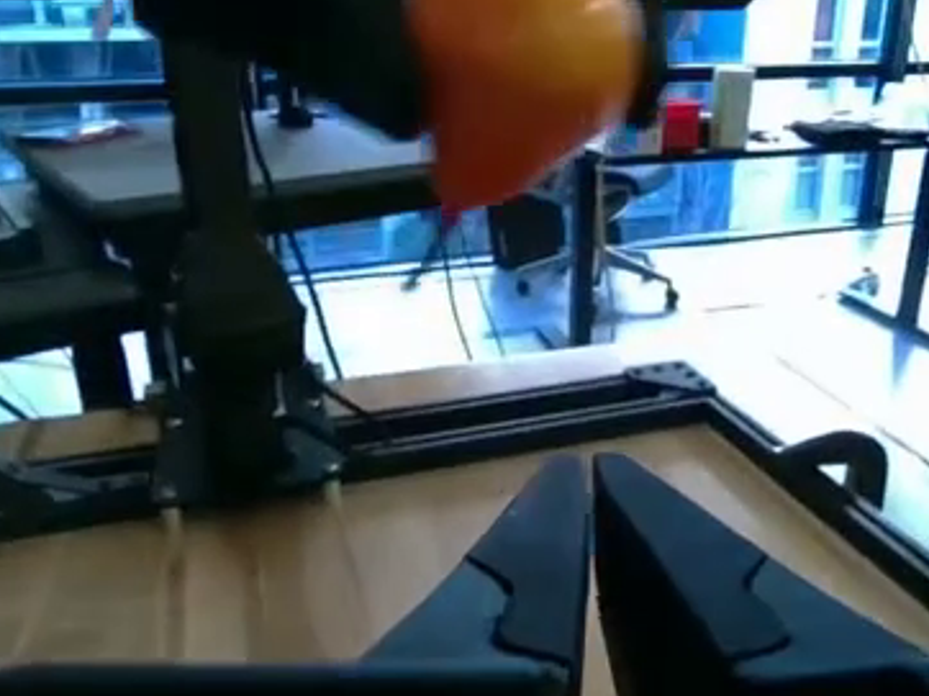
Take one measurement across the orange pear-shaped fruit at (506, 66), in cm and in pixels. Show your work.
Actual size: about 2.9 cm
Endpoints: (428, 80), (643, 44)
Size in the image = sqrt((643 - 428)^2 + (80 - 44)^2) = 218 px
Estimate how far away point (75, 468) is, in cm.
60.3
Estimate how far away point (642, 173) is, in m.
3.59
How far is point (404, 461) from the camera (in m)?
0.62
